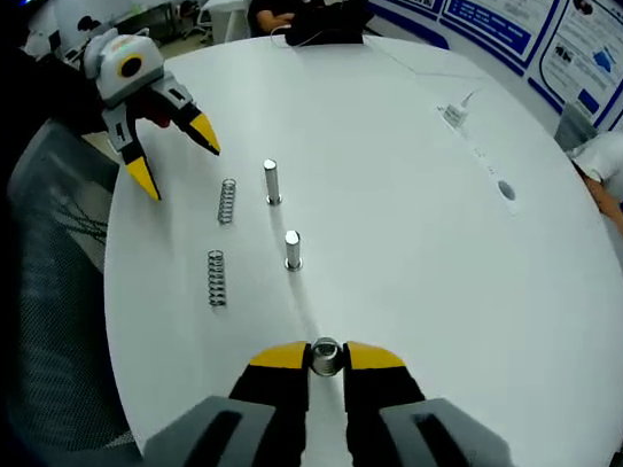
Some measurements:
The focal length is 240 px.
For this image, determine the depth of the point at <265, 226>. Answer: Around 248 millimetres
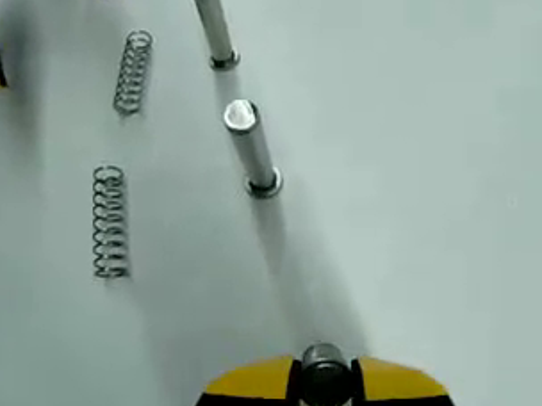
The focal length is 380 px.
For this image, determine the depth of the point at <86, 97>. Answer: Around 201 millimetres
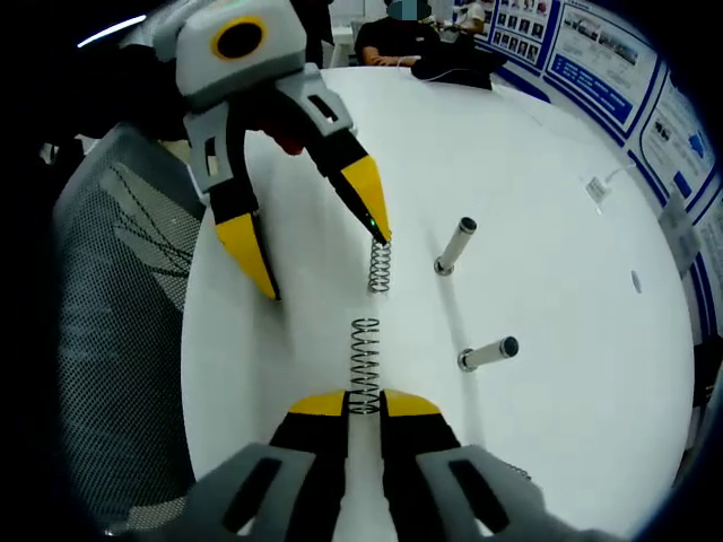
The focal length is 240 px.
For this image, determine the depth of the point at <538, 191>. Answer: Around 239 millimetres
